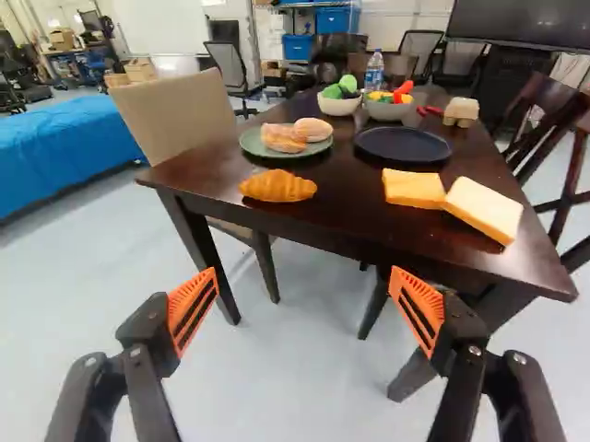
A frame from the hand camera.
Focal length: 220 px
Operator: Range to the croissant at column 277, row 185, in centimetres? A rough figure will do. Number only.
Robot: 38
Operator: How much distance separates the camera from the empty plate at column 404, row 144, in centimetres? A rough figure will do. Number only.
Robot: 61
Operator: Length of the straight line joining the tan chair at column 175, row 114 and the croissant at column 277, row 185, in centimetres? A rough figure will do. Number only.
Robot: 70
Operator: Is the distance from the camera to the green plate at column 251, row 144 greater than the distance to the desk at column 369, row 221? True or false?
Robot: True
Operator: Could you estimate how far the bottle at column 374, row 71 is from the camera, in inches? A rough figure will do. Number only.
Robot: 32
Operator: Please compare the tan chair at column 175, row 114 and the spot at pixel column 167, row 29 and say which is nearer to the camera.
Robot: tan chair at column 175, row 114
